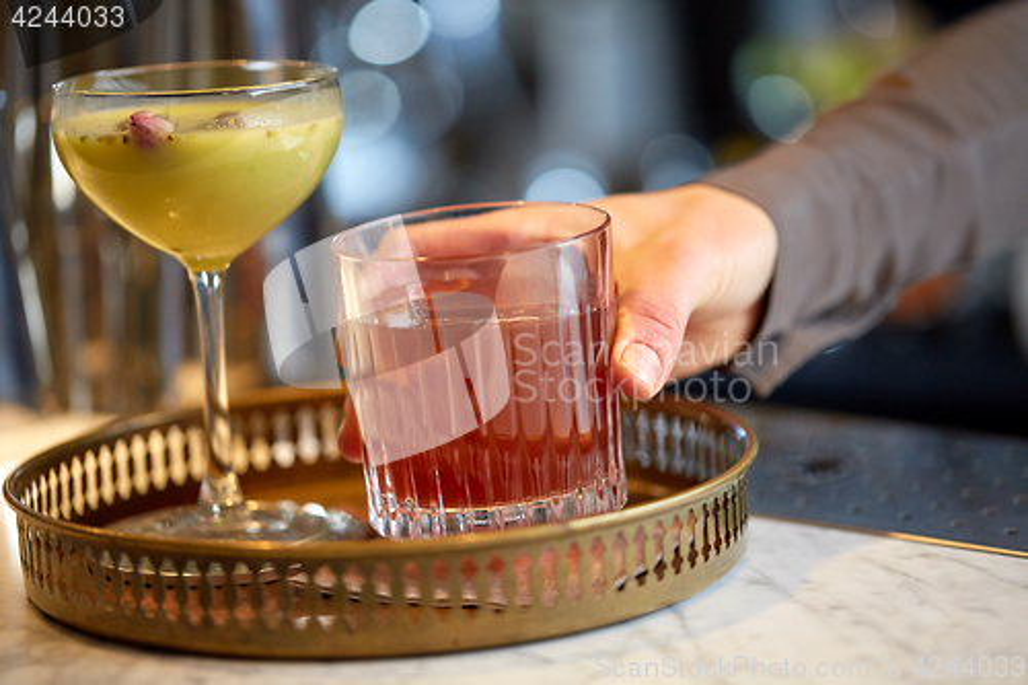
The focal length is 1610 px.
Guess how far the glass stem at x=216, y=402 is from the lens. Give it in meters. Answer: That's 0.513 meters.
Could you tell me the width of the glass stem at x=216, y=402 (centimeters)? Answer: Best guess: 0.7 centimeters.
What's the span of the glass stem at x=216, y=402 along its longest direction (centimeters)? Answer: Roughly 7.7 centimeters at its longest.
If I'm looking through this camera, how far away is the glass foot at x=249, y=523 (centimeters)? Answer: It's about 50.0 centimeters away.
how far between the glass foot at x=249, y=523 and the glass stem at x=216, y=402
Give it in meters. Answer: My estimate is 0.041 meters.
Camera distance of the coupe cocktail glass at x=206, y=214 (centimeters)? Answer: Its depth is about 50.0 centimeters.
